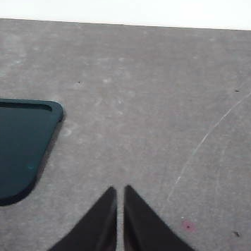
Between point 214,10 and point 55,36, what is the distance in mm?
330

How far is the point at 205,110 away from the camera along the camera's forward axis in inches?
15.96

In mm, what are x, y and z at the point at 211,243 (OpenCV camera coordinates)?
(65, 89, 243)

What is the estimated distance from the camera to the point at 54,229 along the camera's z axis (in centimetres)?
24.7

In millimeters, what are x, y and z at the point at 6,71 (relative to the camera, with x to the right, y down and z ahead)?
(-180, -82, 476)

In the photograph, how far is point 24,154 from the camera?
0.313 metres

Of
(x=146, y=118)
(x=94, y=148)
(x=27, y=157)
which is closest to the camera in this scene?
(x=27, y=157)

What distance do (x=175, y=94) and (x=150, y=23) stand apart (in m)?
0.300

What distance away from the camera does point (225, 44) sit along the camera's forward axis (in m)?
0.608

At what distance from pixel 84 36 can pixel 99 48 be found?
0.067m

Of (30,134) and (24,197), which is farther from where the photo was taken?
(30,134)

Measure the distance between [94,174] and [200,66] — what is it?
0.302m

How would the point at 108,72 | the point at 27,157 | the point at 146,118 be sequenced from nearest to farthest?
the point at 27,157 → the point at 146,118 → the point at 108,72

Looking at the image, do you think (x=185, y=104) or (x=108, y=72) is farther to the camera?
(x=108, y=72)

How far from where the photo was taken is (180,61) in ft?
1.749

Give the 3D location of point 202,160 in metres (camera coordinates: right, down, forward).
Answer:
(0.078, 0.035, 0.323)

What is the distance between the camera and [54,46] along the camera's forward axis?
1.875 feet

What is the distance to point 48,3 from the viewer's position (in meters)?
0.667

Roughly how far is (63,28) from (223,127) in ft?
1.390

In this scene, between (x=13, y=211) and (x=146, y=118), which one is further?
(x=146, y=118)

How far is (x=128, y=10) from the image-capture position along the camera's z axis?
667 mm

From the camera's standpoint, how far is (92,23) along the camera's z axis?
688 mm

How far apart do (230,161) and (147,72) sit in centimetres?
22.0
